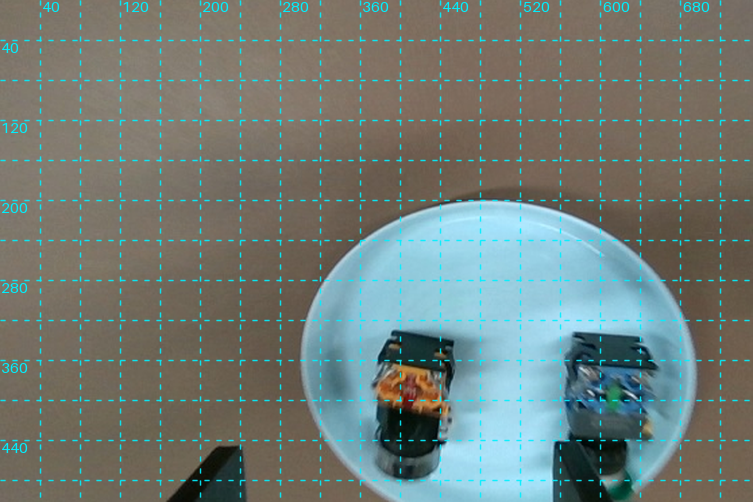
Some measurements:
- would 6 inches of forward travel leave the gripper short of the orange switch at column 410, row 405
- No.
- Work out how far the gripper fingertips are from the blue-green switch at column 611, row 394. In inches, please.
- 4.3 inches.
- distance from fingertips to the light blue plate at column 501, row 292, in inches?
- 4.1 inches.
